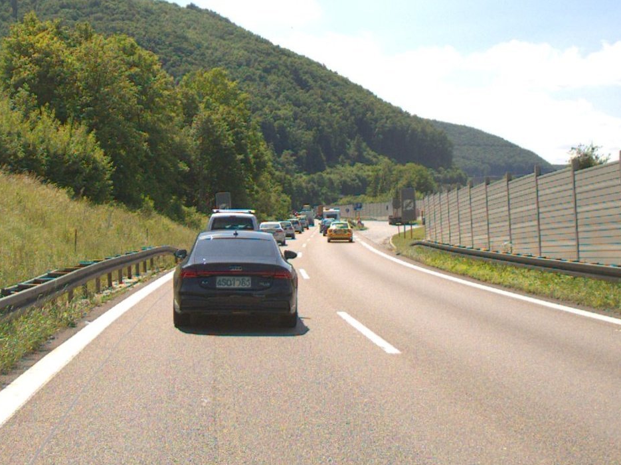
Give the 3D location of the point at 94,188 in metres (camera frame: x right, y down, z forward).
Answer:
(-13.47, -2.62, 66.20)

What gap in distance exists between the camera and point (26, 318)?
509 inches

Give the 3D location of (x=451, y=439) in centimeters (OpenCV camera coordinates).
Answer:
(101, 143, 788)

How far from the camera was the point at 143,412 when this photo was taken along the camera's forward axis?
346 inches

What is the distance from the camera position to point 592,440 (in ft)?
26.4

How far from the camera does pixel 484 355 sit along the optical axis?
43.3 feet

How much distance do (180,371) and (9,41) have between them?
7101 centimetres

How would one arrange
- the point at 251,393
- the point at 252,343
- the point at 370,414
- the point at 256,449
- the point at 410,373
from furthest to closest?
the point at 252,343 > the point at 410,373 > the point at 251,393 > the point at 370,414 > the point at 256,449

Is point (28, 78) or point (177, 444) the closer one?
point (177, 444)

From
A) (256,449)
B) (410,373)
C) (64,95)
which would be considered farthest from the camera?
(64,95)

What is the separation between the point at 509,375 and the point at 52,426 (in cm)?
533

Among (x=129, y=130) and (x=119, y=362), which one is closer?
(x=119, y=362)

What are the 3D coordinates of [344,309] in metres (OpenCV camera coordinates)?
(0.61, 1.34, 19.67)

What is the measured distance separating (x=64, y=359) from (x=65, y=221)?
32067 mm

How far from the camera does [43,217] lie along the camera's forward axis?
132ft

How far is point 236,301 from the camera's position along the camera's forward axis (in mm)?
15140

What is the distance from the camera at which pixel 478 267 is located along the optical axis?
32.5 m

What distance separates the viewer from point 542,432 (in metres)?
8.38

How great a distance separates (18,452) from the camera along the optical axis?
7.12 meters

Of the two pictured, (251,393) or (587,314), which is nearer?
(251,393)

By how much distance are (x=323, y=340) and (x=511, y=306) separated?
7518mm

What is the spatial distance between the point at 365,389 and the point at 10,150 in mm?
55587

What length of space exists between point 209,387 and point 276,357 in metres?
2.49
